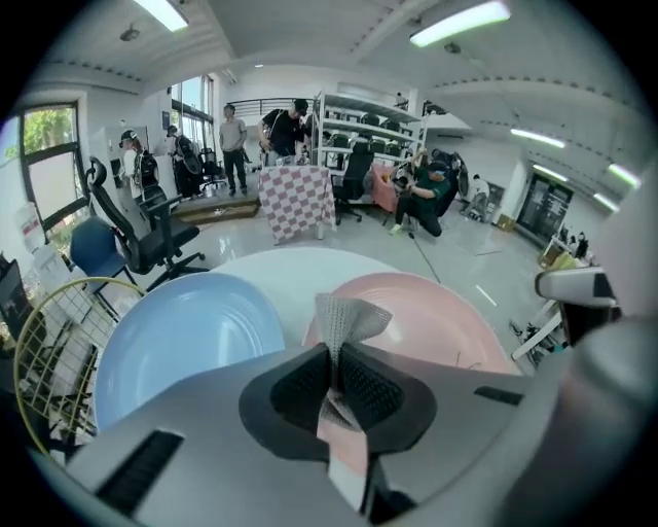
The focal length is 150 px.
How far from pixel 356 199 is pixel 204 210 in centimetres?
247.3

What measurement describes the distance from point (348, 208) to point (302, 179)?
110.2 centimetres

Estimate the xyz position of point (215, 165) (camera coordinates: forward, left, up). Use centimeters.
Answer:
(322.8, 316.0, 276.6)

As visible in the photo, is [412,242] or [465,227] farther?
[465,227]

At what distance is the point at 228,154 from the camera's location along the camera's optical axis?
205.1 cm

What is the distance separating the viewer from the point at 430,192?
5.215 ft

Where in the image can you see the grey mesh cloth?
[348, 317]

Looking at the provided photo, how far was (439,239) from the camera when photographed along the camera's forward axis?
6.751 feet

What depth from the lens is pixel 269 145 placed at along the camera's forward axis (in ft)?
5.232

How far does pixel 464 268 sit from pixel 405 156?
2.228m

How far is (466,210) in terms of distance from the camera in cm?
362.6

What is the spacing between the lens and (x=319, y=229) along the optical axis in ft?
5.390

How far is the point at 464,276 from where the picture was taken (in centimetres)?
141.5

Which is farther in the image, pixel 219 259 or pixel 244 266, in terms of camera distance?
pixel 219 259

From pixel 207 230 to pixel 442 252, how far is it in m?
3.173

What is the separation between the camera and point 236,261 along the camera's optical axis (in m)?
0.288

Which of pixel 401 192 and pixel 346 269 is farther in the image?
pixel 401 192

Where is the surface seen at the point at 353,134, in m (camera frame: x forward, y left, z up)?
(2.323, -0.399, 2.406)
